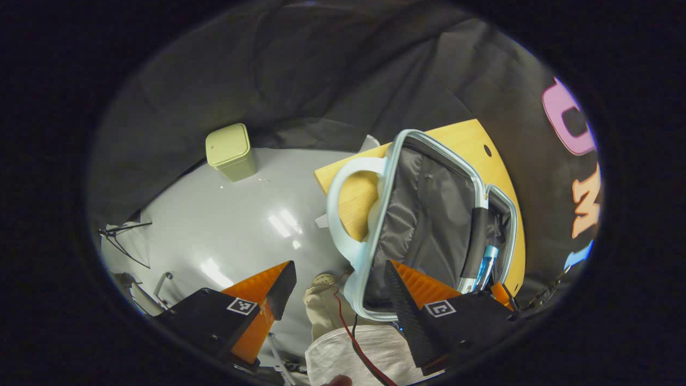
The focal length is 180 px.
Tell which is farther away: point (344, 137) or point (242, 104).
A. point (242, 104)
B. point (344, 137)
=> B
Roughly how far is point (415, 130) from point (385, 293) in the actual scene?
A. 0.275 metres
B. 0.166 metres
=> A
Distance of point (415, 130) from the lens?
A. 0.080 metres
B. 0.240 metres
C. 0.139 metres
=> B
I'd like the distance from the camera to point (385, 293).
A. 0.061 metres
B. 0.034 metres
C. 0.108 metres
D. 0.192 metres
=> D
